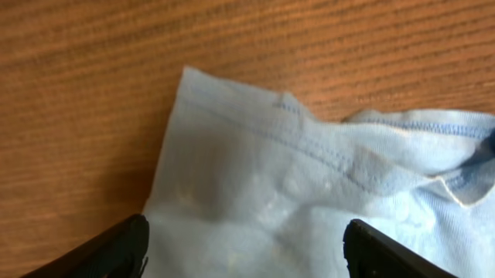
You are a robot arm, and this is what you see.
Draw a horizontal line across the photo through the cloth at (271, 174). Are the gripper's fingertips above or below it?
Below
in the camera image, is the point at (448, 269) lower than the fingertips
Yep
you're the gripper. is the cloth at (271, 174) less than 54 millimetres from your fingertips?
Yep
